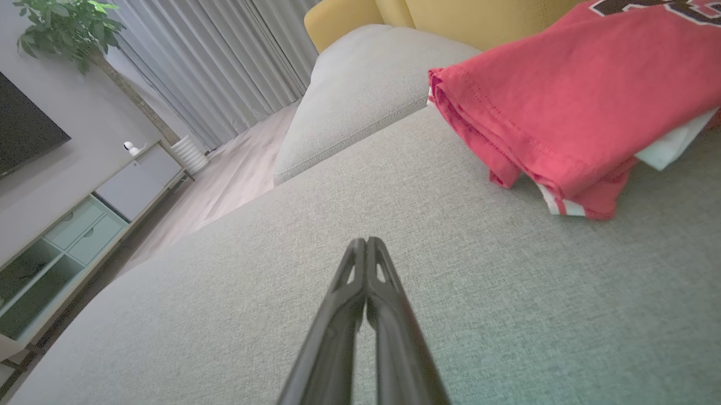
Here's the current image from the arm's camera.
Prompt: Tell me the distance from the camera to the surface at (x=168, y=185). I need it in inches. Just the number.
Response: 103.7

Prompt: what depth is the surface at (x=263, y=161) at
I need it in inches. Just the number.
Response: 85.9

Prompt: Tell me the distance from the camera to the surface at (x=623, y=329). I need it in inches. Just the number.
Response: 4.5

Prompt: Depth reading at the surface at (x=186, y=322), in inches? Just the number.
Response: 10.5

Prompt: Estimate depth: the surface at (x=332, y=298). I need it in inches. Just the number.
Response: 2.9

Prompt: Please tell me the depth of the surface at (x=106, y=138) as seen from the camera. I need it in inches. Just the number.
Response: 104.3

